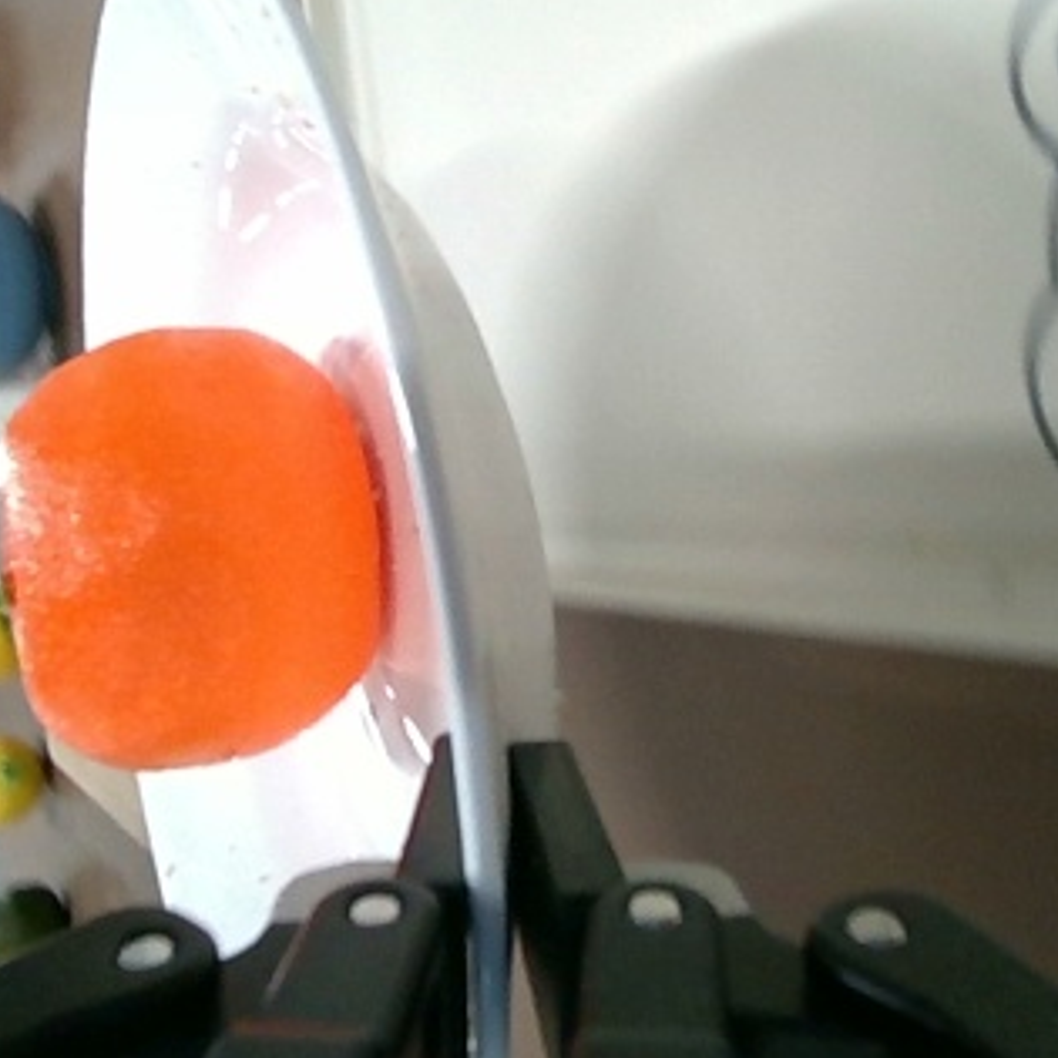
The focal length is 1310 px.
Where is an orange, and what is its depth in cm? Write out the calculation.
Position in the image: (186, 498)
Opposite edges: (160, 329), (221, 758)
Size in pixels = √((221 − 160)² + (758 − 329)²) = 433 px
Real size ≈ 6.9 cm
Depth = focal length × real size / size in pixels = 1310 × 6.9 / 433 = 20.9 cm
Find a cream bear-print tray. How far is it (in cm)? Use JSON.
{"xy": [999, 45], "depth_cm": 21.9}
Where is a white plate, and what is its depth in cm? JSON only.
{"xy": [233, 206], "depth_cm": 25.3}
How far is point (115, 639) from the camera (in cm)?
19.2
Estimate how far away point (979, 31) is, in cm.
22.2
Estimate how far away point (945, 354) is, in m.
0.235
